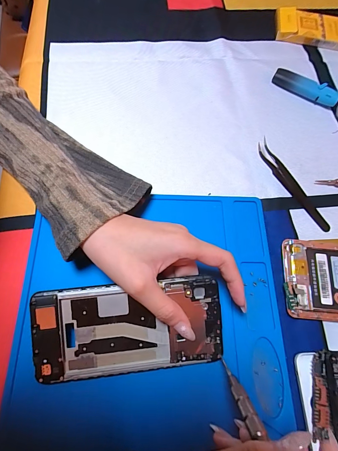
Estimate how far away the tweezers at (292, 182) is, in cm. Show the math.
Edge pixels: (258, 143), (326, 232)
Real size across the view ~ 12.1 cm
Size in the image = sqrt((326 - 258)**2 + (232 - 143)**2) = 112 px
Focal length ~ 270 px
Distance from the camera = focal length * real size / size in the image = 270 * 12.1 / 112 = 29.2 cm
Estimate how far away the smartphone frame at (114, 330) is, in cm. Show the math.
Edge pixels: (31, 340), (221, 319)
Real size across the view ~ 15.4 cm
Size in the image = sqrt((221 - 31)**2 + (340 - 319)**2) = 191 px
Distance from the camera = focal length * real size / size in the image = 270 * 15.4 / 191 = 21.8 cm
